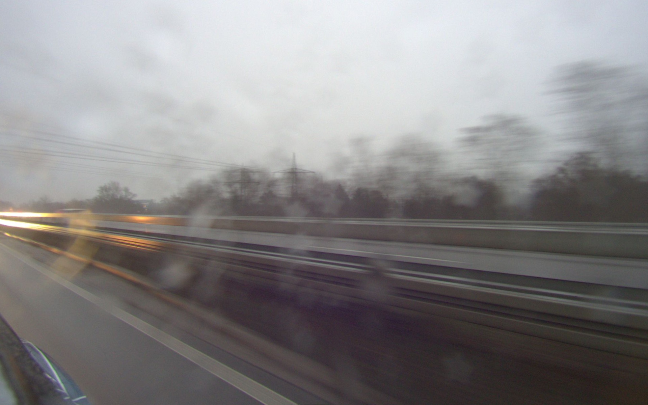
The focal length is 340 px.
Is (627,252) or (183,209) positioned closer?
(627,252)

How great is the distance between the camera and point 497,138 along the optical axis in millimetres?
20897

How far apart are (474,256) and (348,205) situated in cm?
158

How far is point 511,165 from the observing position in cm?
2174

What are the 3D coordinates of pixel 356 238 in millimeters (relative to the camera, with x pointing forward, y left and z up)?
(4027, -444, -427)

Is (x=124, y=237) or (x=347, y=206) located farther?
(x=124, y=237)

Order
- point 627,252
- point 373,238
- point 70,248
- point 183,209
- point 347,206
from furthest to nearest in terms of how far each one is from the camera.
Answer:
point 183,209, point 70,248, point 347,206, point 373,238, point 627,252

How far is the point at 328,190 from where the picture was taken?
4.45m

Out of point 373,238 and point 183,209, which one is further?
point 183,209

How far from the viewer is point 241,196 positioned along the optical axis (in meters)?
34.8

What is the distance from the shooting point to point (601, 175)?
15930 mm

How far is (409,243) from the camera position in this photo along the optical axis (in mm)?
3598

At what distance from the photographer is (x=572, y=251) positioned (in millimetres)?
2620

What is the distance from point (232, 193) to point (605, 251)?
3673 cm

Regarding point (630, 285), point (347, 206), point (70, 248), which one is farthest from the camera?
point (70, 248)

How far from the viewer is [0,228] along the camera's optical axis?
23.8 metres

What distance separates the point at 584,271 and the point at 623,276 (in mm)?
307

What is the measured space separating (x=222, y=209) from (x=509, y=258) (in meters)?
34.9

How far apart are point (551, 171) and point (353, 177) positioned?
1167cm

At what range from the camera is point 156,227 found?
26.8ft

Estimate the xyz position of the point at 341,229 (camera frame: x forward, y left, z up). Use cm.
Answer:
(421, -28, -34)

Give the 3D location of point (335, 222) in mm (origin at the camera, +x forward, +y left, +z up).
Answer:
(4241, -204, -264)

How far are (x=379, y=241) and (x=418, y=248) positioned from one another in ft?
1.46
